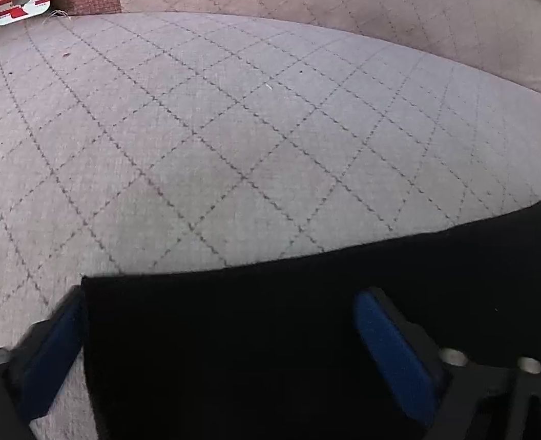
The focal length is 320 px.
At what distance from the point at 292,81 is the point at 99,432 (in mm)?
204

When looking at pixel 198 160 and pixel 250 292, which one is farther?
pixel 198 160

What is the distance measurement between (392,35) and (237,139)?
245 millimetres

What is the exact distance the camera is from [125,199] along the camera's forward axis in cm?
12.3

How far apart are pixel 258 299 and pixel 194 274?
0.084 feet

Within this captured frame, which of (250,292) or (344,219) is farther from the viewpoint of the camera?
(344,219)

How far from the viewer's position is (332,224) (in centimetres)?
13.7

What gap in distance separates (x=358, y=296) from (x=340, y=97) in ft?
0.41

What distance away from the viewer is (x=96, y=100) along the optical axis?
0.478ft

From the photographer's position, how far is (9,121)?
0.417 feet

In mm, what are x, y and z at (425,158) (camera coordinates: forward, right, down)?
(172, 96, -35)

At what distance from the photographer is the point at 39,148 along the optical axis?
124 millimetres

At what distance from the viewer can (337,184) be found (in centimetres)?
14.9

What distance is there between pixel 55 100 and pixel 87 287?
11.7cm

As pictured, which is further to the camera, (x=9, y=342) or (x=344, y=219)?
(x=344, y=219)

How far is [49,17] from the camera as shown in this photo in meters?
0.19

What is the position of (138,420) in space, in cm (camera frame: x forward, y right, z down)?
(8.2, -4.1, 6.8)

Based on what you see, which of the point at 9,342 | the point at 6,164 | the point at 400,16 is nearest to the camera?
the point at 9,342

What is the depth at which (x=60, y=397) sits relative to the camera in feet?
0.27

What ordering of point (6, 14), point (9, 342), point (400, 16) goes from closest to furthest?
point (9, 342) → point (6, 14) → point (400, 16)

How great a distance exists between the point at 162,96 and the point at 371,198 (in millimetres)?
123

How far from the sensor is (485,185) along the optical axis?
0.17 meters

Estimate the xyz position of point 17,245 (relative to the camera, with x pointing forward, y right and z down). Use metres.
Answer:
(0.101, -0.106, 0.013)
